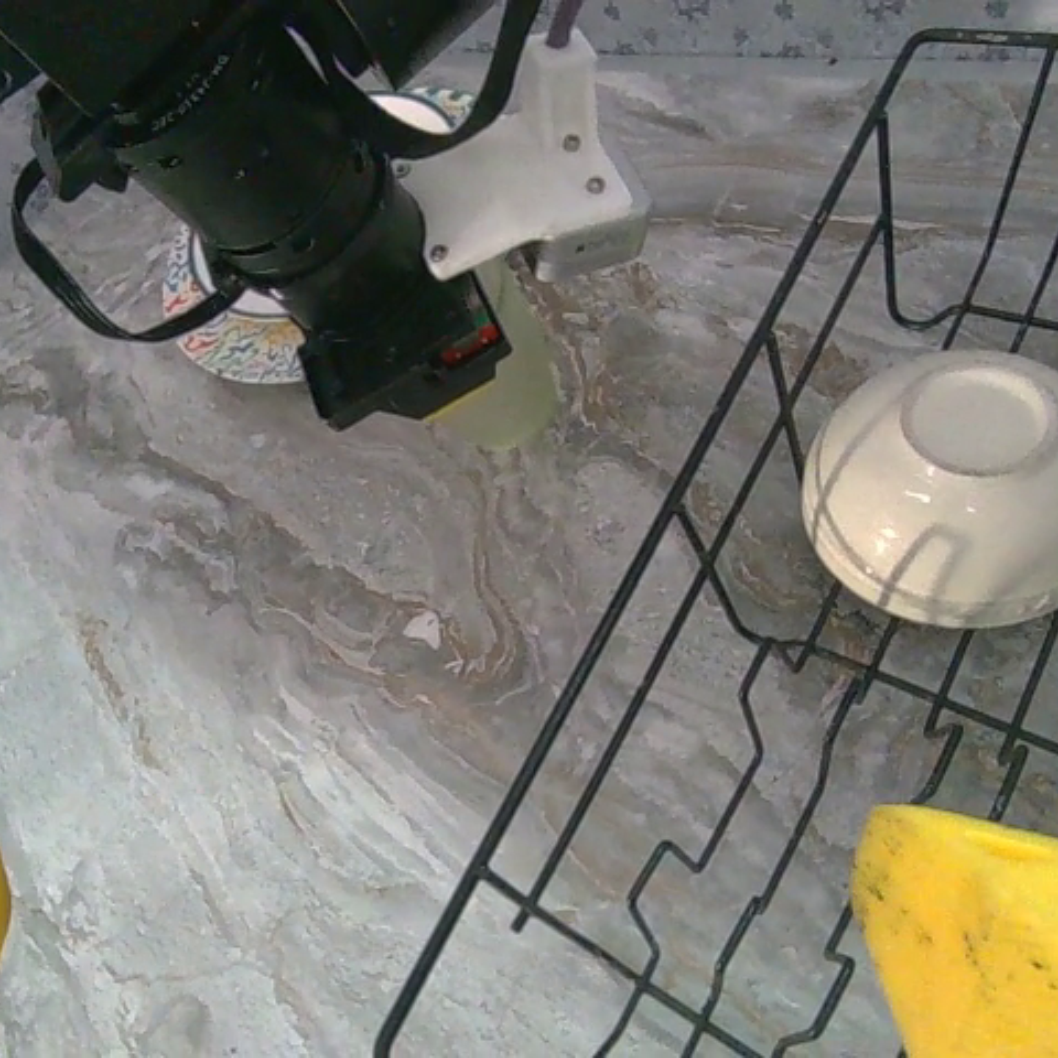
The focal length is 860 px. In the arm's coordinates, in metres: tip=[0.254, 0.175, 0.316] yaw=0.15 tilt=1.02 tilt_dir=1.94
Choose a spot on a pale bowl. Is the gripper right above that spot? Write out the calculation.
Pale bowl: pixel (964, 490)
Spot straight below the gripper: (681, 986)
Error right in the image: about 0.129 m
Error up in the image: about 0.145 m
Image right, in the arm's axes = (cos(yaw), sin(yaw)) = (cos(0.15), sin(0.15)) = (0.989, 0.149)
Image up, in the arm's axes = (-sin(yaw), cos(yaw)) = (-0.149, 0.989)
Move = error right * image right + error up * image up = 0.129 * (0.989, 0.149) + 0.145 * (-0.149, 0.989) = (0.106, 0.163) m
New position = tip + move = (0.254, 0.175) + (0.106, 0.163) = (0.360, 0.338) m
Distance to move = sqrt(0.106^2 + 0.163^2) = 0.194 m
Lined up (within 0.02 m)? 0.194 >= 0.02, so no
